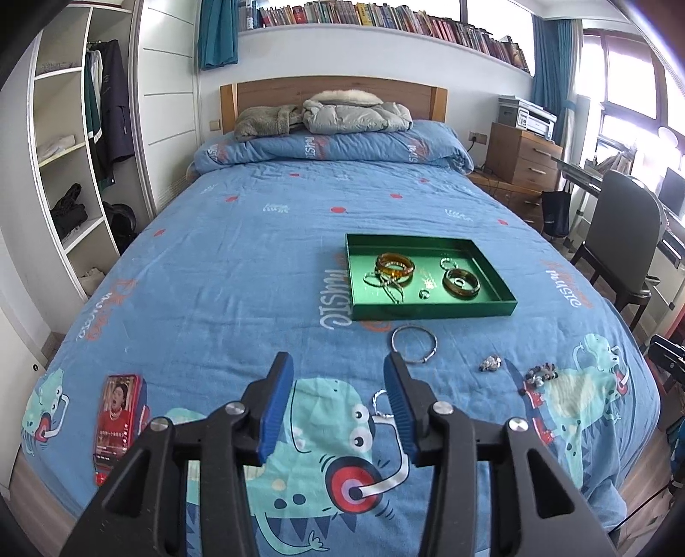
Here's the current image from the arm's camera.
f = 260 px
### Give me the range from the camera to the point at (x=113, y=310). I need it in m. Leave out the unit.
0.402

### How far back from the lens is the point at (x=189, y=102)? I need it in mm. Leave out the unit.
1269

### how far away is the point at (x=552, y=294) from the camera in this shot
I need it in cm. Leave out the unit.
46.1

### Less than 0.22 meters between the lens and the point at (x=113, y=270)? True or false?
false

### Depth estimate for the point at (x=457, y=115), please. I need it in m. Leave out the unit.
1.525

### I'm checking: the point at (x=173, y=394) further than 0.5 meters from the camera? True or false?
false

